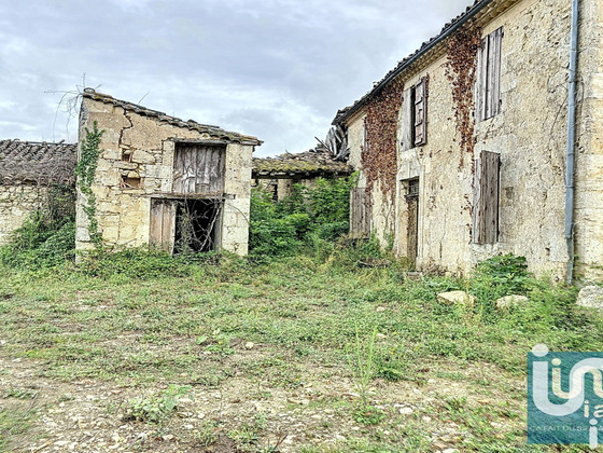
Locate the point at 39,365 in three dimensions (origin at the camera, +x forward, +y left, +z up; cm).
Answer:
(385, 241, -127)

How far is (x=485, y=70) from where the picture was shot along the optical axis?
781cm

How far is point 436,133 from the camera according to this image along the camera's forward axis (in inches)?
364

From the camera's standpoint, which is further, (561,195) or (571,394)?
(561,195)

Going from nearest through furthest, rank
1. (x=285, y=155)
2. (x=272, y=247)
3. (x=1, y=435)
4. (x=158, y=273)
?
1. (x=1, y=435)
2. (x=158, y=273)
3. (x=272, y=247)
4. (x=285, y=155)

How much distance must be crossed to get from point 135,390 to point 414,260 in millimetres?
7846

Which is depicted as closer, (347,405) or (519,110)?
(347,405)

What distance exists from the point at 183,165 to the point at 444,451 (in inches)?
335

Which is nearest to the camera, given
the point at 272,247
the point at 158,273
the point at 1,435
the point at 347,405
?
the point at 1,435

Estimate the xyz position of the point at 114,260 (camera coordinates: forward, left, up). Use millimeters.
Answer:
(8940, 3941, -715)

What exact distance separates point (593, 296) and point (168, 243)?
25.6 feet

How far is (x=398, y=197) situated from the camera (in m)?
10.7

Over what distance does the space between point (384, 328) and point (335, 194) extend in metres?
8.18

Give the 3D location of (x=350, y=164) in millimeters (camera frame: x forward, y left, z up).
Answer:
(14032, -1532, 1968)

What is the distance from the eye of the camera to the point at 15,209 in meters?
10.1

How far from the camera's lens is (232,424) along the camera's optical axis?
2.83 metres

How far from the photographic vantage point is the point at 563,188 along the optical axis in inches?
237

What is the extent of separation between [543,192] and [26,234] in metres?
10.4

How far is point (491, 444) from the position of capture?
267 cm

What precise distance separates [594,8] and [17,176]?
11.4 m

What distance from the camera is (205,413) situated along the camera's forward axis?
9.77 feet

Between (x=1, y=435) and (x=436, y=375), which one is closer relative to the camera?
(x=1, y=435)

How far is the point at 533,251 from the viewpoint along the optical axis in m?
6.54
